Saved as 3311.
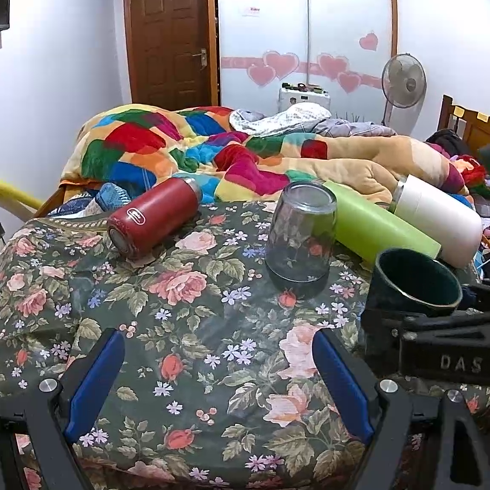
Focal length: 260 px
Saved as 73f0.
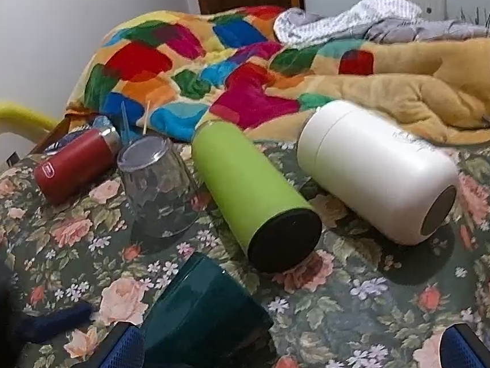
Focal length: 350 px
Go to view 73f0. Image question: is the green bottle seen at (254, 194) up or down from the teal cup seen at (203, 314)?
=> up
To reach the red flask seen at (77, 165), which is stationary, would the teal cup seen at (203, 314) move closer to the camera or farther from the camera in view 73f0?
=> farther
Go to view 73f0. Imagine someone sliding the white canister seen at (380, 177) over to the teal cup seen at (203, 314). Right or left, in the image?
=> left
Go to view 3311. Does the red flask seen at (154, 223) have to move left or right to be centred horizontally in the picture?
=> right
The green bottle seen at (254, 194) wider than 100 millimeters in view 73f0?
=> no
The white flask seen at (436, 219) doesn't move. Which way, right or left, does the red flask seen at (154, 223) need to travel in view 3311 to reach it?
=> right
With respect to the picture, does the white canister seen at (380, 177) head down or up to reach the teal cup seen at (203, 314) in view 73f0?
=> down
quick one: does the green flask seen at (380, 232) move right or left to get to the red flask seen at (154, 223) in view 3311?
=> left
